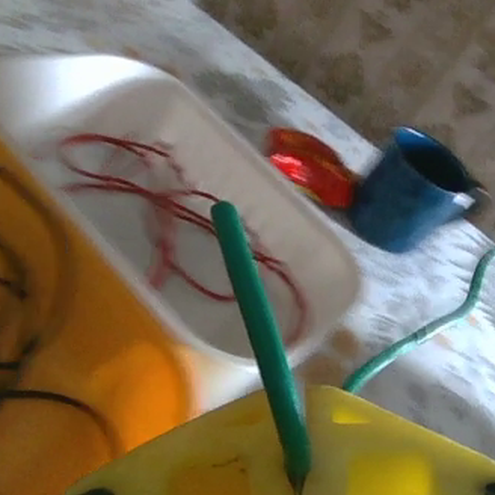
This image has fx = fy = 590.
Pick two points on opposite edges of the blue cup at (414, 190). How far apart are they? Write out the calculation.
True span ≈ 11.7 cm
Edges: (365, 240), (452, 153)
Span in the image = √((452 − 365)² + (240 − 153)²) = 123 px
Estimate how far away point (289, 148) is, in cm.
52.2
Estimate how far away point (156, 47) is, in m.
0.60
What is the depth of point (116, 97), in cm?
43.0
